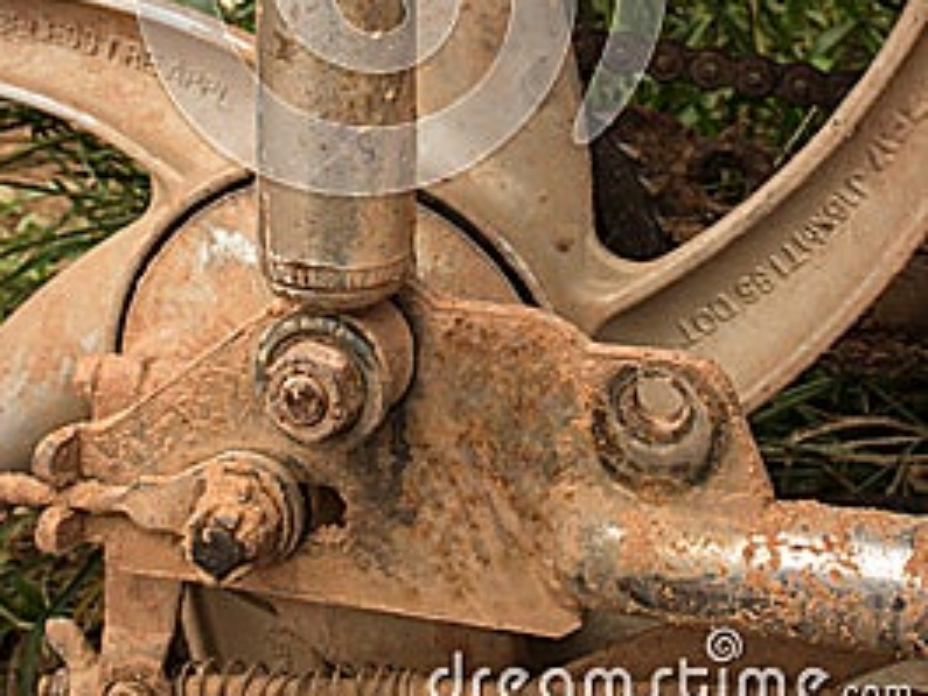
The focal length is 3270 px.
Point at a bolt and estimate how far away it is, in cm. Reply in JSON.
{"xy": [243, 522], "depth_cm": 89.4}
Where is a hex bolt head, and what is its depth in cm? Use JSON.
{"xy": [656, 424], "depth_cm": 89.2}
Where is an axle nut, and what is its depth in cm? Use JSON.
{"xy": [334, 372], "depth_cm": 88.4}
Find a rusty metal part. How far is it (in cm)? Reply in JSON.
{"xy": [313, 85], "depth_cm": 86.9}
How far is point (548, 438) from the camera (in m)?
0.905
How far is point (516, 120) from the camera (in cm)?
105.8
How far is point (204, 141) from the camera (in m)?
1.053
